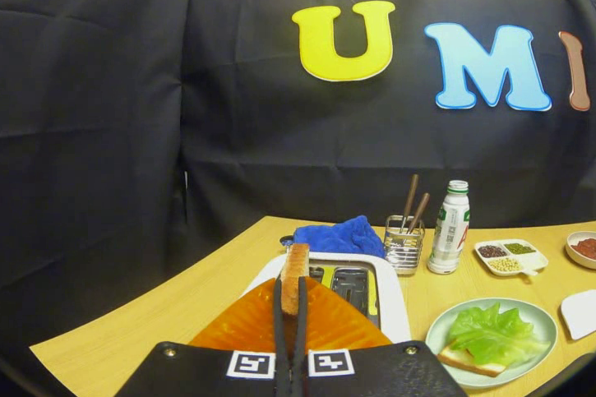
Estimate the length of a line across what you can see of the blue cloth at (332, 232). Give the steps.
True size ≈ 16.8 cm
Edge pixels: (295, 229), (379, 237)
Size in pixels = √((379 - 295)² + (237 - 229)²) = 84 px
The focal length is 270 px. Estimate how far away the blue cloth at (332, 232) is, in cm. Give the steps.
Depth = focal length × true size / size in pixels = 270 × 16.8 / 84 = 54.0 cm
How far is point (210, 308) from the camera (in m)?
0.374
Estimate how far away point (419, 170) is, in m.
0.654
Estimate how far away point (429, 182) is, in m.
0.647
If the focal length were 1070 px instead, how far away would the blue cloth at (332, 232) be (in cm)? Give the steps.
Depth = focal length × true size / size in pixels = 1070 × 16.8 / 84 = 214.0 cm
